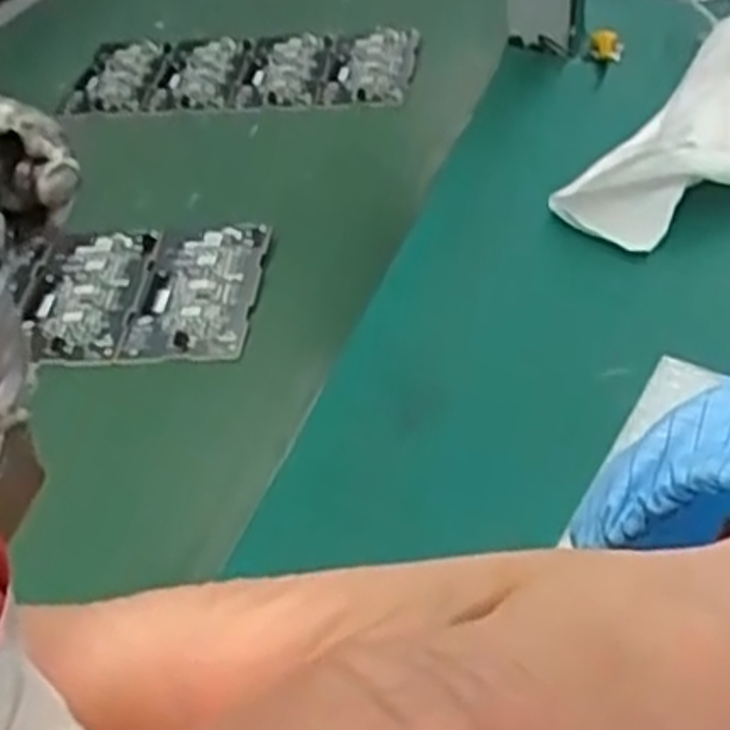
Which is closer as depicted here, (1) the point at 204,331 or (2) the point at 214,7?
(1) the point at 204,331

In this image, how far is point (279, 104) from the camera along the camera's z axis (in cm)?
67.6

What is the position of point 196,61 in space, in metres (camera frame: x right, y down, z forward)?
(-0.115, -0.207, 0.729)

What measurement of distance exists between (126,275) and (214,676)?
1.491 ft

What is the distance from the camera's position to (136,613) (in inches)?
3.99

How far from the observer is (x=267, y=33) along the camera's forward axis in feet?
2.494

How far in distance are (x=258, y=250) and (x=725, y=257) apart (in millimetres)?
225

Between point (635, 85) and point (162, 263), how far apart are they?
29.2cm

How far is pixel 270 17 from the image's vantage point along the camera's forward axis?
789 mm

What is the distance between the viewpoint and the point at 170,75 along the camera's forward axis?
71.8 cm

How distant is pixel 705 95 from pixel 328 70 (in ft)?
0.866

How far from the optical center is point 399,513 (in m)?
0.476

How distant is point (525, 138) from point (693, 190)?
10.0 centimetres

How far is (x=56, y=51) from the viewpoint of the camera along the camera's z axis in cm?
80.5

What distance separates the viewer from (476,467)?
472 mm

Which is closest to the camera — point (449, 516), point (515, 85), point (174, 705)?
point (174, 705)

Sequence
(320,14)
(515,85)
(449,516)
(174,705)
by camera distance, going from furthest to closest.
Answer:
(320,14), (515,85), (449,516), (174,705)

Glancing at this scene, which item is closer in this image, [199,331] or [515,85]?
[199,331]

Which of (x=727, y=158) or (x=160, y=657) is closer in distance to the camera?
(x=160, y=657)

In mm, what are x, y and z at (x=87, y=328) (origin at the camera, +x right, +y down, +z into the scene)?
(-128, -17, 504)

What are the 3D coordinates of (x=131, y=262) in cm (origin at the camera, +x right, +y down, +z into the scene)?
(-11.6, -5.1, 53.8)

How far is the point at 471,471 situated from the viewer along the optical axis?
0.472 metres

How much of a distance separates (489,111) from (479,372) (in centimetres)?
17.4
